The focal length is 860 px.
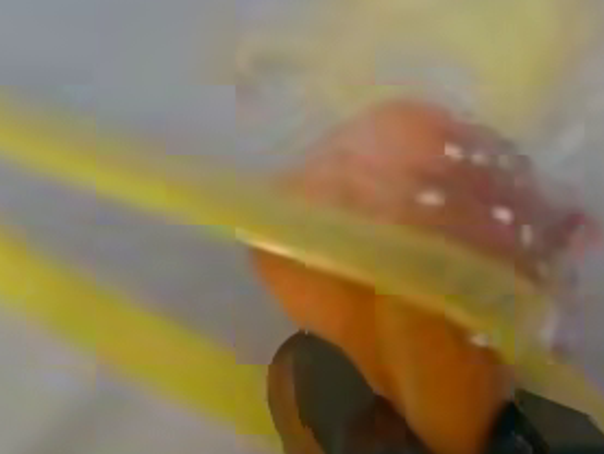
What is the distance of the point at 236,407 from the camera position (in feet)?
0.388

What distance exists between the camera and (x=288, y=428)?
89 mm

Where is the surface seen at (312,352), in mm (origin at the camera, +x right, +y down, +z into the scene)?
(1, 13, 86)

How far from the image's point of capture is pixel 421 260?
0.081m

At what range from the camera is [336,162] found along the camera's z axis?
94 mm

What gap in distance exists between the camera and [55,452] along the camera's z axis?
0.133 meters

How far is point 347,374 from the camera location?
0.264 feet

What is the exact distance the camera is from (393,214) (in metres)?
0.086

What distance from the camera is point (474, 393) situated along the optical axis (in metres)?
0.074

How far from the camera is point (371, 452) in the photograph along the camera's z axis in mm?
69
